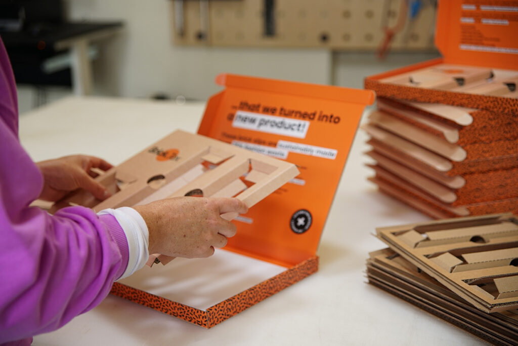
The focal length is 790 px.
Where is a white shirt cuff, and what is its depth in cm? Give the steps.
Position in the image: (132, 236)
Edges: (124, 206), (141, 267)
Size in the image = sqrt((141 - 124)^2 + (267 - 206)^2) = 63 px
Physical size: about 7.1 cm
Distance from the camera = focal length * physical size / size in the image = 790 * 7.1 / 63 = 89.0 cm
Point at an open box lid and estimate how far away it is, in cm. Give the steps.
Position in the image: (293, 141)
Edges: (286, 82), (288, 265)
Size in the image = sqrt((288 - 286)^2 + (265 - 82)^2) = 183 px
Physical size: about 26.5 cm
Distance from the camera = focal length * physical size / size in the image = 790 * 26.5 / 183 = 114.4 cm
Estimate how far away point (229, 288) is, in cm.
105.0
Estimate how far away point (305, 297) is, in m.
1.042
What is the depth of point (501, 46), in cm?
126.9
